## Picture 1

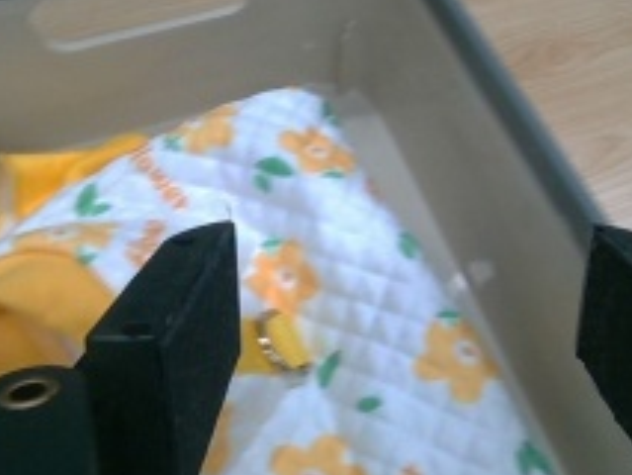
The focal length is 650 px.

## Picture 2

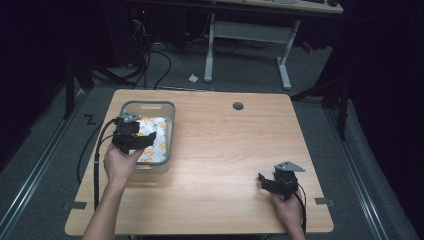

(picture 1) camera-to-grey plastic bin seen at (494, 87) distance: 19 cm
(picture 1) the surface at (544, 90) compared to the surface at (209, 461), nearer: the surface at (209, 461)
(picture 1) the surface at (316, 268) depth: 22 cm
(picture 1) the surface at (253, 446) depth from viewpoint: 19 cm
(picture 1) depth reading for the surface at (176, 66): 27 cm
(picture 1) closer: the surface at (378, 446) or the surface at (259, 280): the surface at (378, 446)
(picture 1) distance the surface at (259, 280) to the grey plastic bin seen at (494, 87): 10 cm
